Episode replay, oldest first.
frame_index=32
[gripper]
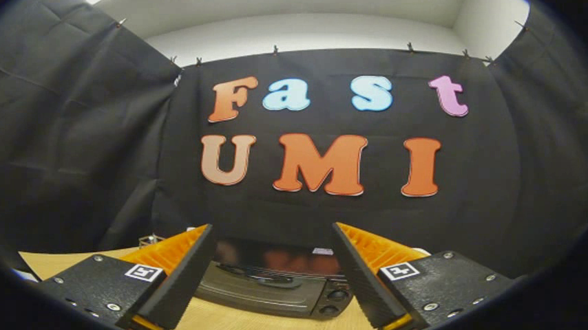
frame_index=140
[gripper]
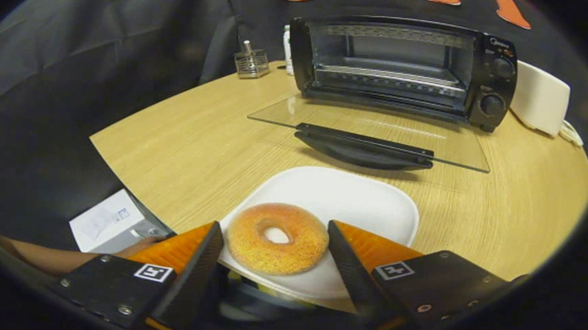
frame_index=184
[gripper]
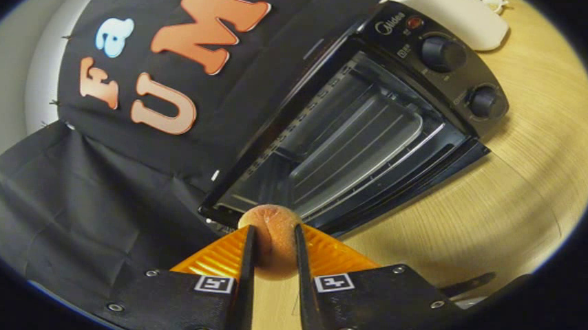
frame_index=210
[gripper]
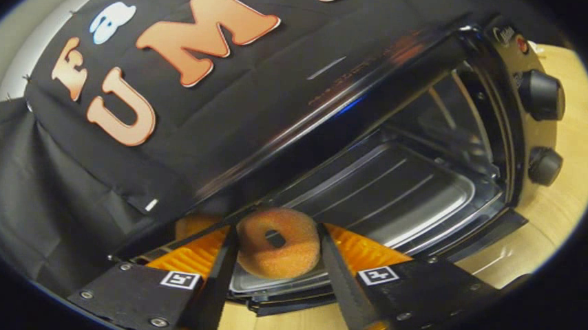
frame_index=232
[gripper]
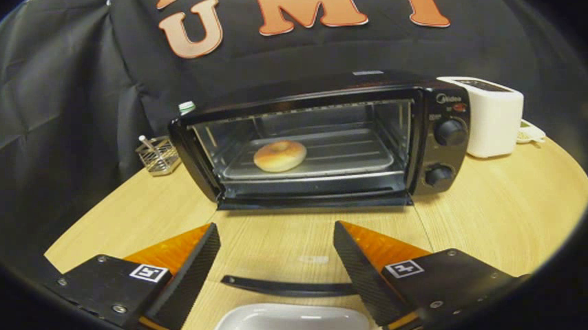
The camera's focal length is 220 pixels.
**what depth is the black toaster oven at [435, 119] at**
Roughly 199 mm.

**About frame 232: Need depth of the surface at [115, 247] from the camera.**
Roughly 289 mm from the viewpoint.

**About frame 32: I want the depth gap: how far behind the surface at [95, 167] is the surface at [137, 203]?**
Looks like 214 mm.

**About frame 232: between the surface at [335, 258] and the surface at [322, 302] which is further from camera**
Looks like the surface at [335, 258].

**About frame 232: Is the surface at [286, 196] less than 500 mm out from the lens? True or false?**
True

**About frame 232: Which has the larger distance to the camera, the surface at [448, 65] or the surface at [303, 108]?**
Farther: the surface at [448, 65]

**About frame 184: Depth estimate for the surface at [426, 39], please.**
I'd estimate 128 mm.

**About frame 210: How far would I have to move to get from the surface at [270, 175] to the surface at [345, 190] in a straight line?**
155 mm

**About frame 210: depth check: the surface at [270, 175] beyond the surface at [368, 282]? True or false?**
True

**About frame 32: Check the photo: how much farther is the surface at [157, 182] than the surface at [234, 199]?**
That's about 136 mm.

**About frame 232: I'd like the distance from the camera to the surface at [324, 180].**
It's roughly 297 mm from the lens.

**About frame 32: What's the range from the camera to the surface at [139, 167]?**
It's 972 mm away.

